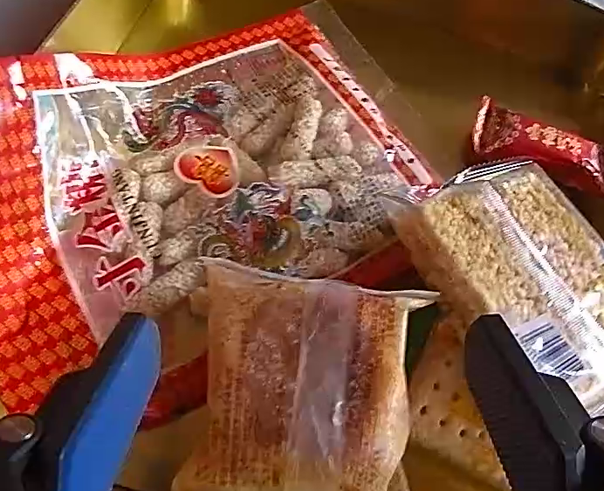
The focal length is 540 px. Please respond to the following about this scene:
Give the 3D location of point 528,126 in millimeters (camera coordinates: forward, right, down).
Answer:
(233, 107, -54)

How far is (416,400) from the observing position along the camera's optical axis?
0.171 metres

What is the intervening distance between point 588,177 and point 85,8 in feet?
0.787

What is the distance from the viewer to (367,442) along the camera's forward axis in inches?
5.83

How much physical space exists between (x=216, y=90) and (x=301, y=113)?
4.0 cm

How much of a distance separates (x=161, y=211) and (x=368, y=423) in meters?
0.106

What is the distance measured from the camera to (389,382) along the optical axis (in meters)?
0.153

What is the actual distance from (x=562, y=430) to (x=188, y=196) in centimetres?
15.8

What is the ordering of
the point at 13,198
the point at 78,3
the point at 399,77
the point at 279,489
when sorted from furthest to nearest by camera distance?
the point at 399,77, the point at 78,3, the point at 13,198, the point at 279,489

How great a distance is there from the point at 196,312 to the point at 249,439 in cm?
5.2

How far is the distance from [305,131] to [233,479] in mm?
138

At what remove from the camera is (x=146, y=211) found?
195 mm

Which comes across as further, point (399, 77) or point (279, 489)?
point (399, 77)

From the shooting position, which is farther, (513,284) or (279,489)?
(513,284)

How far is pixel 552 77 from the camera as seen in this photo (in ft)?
0.957

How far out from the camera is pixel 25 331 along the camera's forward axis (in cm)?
16.8

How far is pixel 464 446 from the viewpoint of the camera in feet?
0.534

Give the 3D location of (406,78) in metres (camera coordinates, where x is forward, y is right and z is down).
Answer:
(0.269, 0.055, -0.087)

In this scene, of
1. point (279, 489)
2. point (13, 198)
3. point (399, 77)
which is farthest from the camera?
point (399, 77)

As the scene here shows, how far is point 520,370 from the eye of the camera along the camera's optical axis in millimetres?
90

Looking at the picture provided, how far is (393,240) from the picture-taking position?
20.3 centimetres

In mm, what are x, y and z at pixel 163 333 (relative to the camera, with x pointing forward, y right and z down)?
(179, -47, 31)
